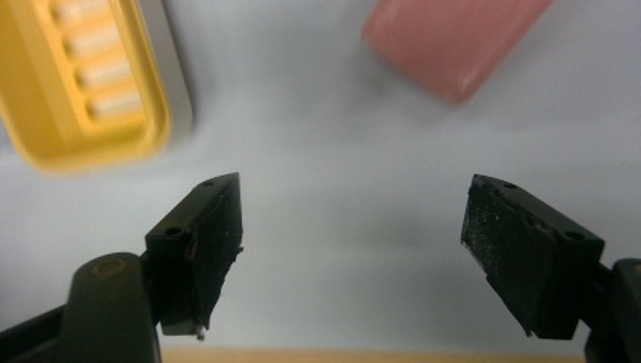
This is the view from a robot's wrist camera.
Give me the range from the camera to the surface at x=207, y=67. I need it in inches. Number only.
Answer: 6.8
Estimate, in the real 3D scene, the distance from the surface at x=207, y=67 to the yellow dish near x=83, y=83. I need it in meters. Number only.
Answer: 0.071
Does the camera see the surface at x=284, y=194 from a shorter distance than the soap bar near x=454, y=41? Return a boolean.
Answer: False
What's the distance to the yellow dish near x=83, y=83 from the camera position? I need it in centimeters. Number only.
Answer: 18.0
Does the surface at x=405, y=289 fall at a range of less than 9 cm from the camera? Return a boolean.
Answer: False
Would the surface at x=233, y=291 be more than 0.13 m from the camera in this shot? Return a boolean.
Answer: True
